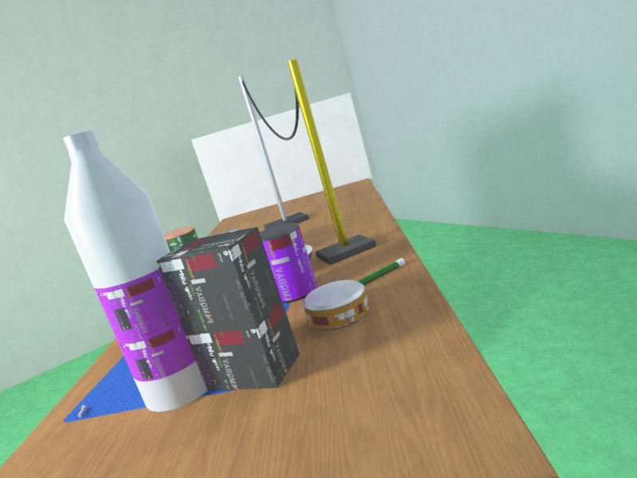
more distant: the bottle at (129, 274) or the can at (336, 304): the can
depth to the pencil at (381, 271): 73.2 cm
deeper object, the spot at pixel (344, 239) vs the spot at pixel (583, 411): the spot at pixel (583, 411)
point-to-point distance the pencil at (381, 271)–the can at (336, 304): 15.8 cm
